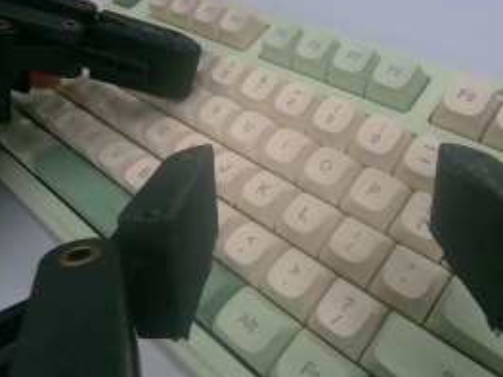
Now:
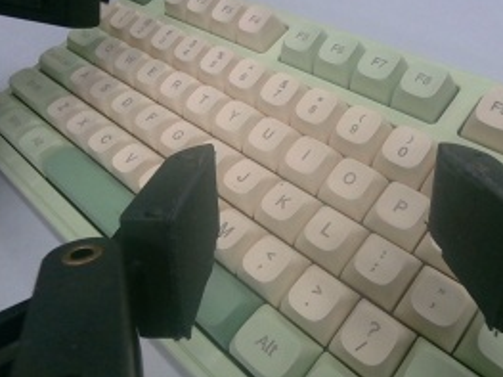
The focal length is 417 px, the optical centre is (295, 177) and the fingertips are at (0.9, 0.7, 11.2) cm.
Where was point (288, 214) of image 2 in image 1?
[267, 201]
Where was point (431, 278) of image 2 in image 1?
[402, 255]
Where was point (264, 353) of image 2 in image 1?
[245, 329]
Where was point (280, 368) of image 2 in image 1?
[260, 343]
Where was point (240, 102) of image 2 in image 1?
[222, 97]
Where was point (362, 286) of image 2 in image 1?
[337, 265]
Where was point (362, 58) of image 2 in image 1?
[337, 53]
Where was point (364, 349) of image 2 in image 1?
[339, 322]
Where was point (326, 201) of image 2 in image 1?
[304, 188]
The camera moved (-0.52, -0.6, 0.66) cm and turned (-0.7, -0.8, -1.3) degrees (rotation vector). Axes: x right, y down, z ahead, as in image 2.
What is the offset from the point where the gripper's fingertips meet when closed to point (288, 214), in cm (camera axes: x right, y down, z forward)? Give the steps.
Same point in image 1: (267, 201)
Lens distortion: small
Without the rotation = (267, 201) rotated by (0.7, 0.8, 1.3) degrees = (272, 195)
Parallax in y = 195 - 214 = -19 px
Pixels from centre = 195 - 177 = 18 px
Depth = (focal length × move down - pixels from centre × move ahead) / parallax = (417 × (-0.6) - 18 × 0.66) / (-19) = (-250.2 - 11.88) / (-19) = -262.08 / (-19) = 13.8 cm
Right of the camera = (x - centre x) × depth / focal length = (288 - 295) × 13.8 / 417 = -0.2 cm
Down from the camera = (y - centre y) × depth / focal length = (214 - 177) × 13.8 / 417 = 1.2 cm
Offset = (right, down, depth) - fingertips = (-0.2, 1.2, 13.8) - (0.9, 0.7, 11.2) = (-1.1, 0.5, 2.6) cm
Would closing now pinch that exact spot? no
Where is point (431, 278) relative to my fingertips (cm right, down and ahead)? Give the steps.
Same point in image 1: (402, 255)
Lens distortion: small
Without the rotation = (402, 255) rotated by (0.7, 0.8, 1.3) degrees = (406, 252)
Parallax in y = 252 - 278 = -26 px
Pixels from centre = 252 - 177 = 75 px
Depth = (focal length × move down - pixels from centre × move ahead) / parallax = (417 × (-0.6) - 75 × 0.66) / (-26) = (-250.2 - 49.5) / (-26) = -299.7 / (-26) = 11.5 cm
Right of the camera = (x - centre x) × depth / focal length = (431 - 295) × 11.5 / 417 = 3.8 cm
Down from the camera = (y - centre y) × depth / focal length = (278 - 177) × 11.5 / 417 = 2.8 cm
Offset = (right, down, depth) - fingertips = (3.8, 2.8, 11.5) - (0.9, 0.7, 11.2) = (2.9, 2.1, 0.3) cm
Would closing now pinch that exact spot? no
